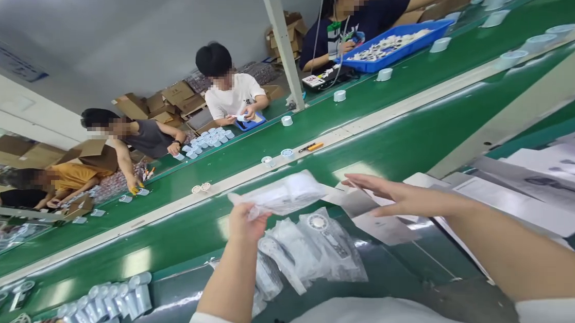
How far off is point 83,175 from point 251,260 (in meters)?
1.97

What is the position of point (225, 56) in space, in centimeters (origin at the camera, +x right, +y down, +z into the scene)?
(-33.5, -75.6, 85.1)

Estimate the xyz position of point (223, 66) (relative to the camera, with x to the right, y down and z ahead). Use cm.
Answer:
(-36.4, -72.8, 89.2)

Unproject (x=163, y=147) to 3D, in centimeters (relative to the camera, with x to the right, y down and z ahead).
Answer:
(-105.2, -17.2, 117.3)

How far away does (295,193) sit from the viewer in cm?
31.2

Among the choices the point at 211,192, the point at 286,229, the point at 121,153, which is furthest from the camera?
the point at 121,153

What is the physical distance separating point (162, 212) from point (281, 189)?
33.72 inches

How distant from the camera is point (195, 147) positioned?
97.8 cm

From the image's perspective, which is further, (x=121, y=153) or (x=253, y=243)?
(x=121, y=153)

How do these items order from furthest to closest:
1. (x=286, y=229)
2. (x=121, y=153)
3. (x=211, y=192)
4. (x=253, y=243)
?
(x=121, y=153), (x=211, y=192), (x=286, y=229), (x=253, y=243)

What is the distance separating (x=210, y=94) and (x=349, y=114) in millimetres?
913

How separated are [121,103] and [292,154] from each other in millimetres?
3529

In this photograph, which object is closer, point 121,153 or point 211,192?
point 211,192

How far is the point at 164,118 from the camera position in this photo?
255.7 centimetres

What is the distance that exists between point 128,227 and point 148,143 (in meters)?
0.86

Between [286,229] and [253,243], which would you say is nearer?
[253,243]

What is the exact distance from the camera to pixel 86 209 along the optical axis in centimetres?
84.0

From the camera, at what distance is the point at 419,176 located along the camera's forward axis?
0.66 m

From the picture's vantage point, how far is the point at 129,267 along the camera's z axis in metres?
3.00

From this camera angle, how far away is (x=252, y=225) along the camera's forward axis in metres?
0.32

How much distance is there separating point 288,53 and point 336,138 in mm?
521

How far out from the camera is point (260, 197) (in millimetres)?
330

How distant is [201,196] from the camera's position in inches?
29.92
